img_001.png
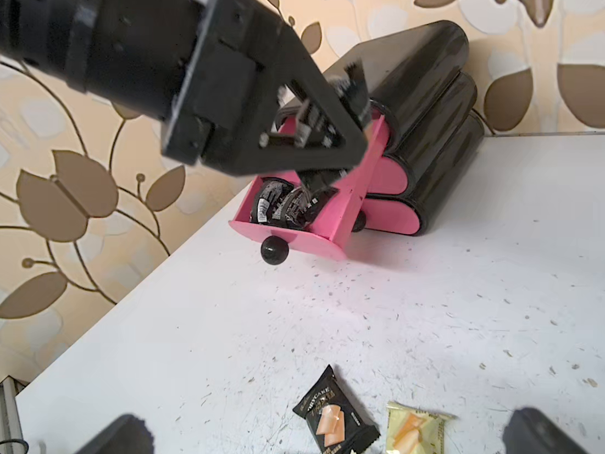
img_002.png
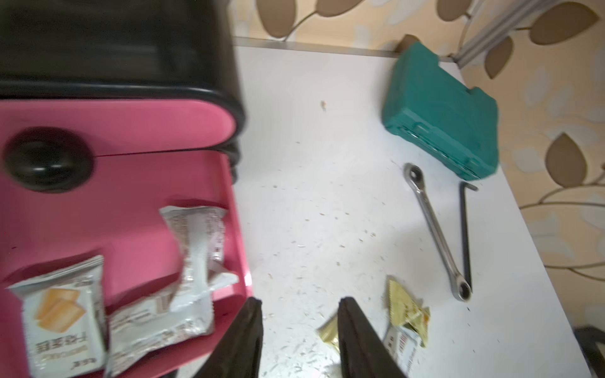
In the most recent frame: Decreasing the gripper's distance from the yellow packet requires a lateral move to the right.
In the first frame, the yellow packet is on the right.
